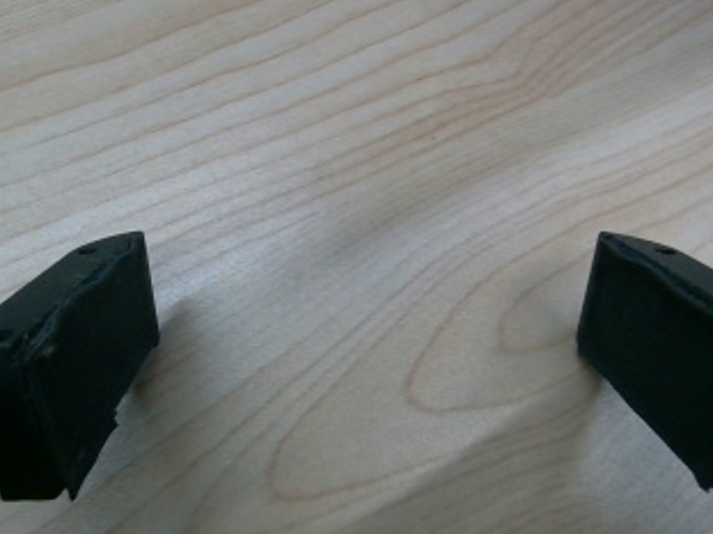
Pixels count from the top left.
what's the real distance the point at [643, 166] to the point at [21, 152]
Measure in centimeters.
~14.7 centimeters
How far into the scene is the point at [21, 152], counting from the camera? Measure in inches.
~4.5 inches
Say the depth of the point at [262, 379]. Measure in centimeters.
~9.5 centimeters
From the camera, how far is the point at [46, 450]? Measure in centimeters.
~6.0 centimeters
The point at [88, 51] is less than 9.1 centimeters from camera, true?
No
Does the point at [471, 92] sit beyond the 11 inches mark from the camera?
No
